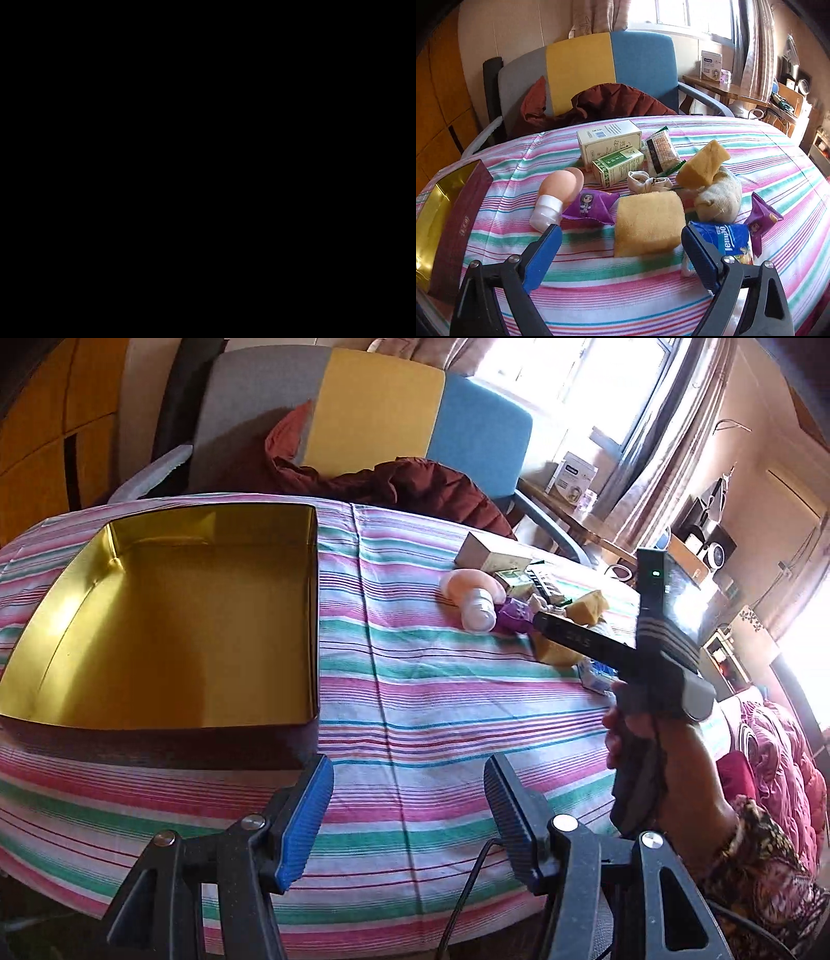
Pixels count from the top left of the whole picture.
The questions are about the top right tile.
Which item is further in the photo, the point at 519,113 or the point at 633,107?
the point at 519,113

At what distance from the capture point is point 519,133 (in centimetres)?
60.4

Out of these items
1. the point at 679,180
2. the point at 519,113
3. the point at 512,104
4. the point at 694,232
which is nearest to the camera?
the point at 694,232

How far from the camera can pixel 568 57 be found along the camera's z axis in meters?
0.650

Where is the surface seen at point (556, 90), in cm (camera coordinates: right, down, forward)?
(-36.6, -50.7, 73.6)

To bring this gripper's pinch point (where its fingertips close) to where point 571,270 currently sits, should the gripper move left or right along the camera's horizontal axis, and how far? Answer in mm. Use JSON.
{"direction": "left", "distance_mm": 52}

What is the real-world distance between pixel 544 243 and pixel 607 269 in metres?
0.081

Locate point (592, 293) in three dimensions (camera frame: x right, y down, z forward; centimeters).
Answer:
(-2.7, 10.6, 12.1)

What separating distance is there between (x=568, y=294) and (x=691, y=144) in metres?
0.322

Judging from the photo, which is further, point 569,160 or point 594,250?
point 569,160

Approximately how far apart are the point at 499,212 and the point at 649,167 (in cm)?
24.6

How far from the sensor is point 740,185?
16.7 centimetres

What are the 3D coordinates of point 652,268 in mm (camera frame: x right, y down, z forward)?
(30, 87, 137)

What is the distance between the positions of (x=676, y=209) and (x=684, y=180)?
0.184 ft

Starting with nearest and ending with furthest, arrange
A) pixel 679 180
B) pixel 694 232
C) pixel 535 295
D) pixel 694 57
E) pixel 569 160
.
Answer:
pixel 694 232, pixel 535 295, pixel 679 180, pixel 569 160, pixel 694 57

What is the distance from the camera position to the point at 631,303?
0.368 ft

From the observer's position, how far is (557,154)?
29.2 cm

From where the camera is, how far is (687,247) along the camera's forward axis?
94mm

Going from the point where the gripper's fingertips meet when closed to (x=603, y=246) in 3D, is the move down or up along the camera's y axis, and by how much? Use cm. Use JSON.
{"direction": "down", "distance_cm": 3.3}

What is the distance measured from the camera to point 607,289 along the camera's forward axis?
0.405 ft

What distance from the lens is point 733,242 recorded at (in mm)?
121

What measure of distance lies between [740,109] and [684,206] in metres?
0.998

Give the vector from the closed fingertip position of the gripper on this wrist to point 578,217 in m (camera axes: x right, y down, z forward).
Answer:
(-0.047, 0.002, 0.031)

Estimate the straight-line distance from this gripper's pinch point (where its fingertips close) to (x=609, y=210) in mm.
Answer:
45

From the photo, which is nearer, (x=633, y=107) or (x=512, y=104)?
(x=633, y=107)

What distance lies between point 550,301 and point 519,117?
2.571 ft

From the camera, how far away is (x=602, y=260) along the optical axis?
0.146 meters
